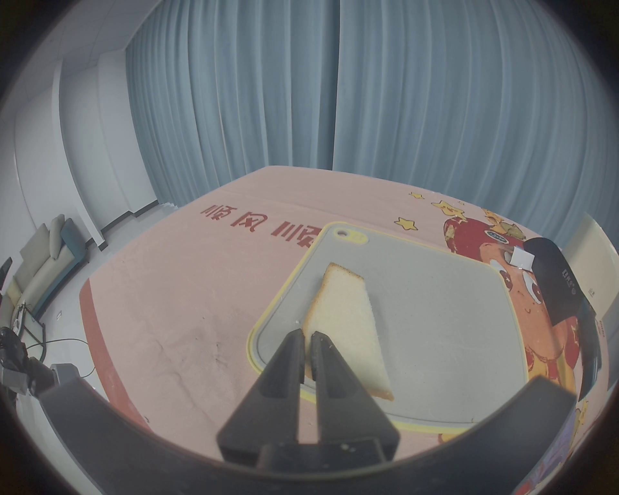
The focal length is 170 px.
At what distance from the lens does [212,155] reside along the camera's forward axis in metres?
1.208

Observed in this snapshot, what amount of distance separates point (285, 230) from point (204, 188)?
1.760m

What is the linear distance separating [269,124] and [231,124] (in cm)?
35.2

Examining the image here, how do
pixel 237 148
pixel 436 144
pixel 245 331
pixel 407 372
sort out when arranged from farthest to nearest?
1. pixel 237 148
2. pixel 436 144
3. pixel 245 331
4. pixel 407 372

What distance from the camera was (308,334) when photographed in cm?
8.8

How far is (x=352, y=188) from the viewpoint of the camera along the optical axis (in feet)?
1.136

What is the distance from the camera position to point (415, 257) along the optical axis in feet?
0.586

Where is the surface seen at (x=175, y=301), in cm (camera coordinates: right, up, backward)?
(-13.4, -5.4, -13.6)

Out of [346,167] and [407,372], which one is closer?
[407,372]

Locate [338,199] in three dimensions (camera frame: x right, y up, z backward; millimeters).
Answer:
(53, 88, -299)

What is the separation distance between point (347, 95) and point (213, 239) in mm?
900

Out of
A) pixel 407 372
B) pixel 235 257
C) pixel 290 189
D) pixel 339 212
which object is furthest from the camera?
pixel 290 189

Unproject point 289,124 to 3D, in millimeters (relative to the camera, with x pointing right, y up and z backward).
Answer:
(-114, 709, -824)

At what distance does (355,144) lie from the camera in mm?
792

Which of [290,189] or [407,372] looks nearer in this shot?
[407,372]

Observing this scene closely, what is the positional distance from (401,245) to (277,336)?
0.577 ft

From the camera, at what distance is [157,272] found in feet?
0.535

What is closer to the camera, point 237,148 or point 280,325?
point 280,325

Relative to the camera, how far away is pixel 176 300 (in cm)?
13.7

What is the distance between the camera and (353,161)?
0.853 metres

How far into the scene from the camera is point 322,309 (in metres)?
0.102

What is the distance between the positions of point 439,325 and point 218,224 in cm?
30.2

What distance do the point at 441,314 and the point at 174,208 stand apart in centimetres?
293.9
